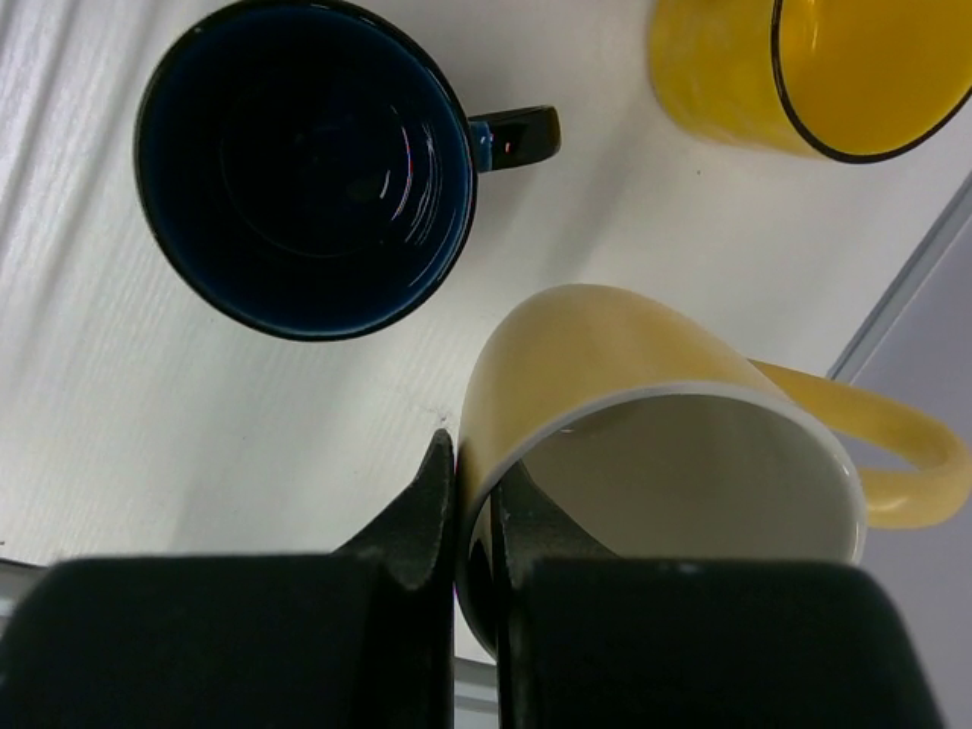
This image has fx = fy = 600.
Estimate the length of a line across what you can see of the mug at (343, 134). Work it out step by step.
Physical span ≈ 8.8 cm
Edges: (245, 322), (398, 31)
Span in pixels = √((398 − 245)² + (322 − 31)²) = 329 px
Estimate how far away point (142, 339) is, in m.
0.242
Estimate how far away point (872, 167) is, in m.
0.296
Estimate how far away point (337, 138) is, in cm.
22.5
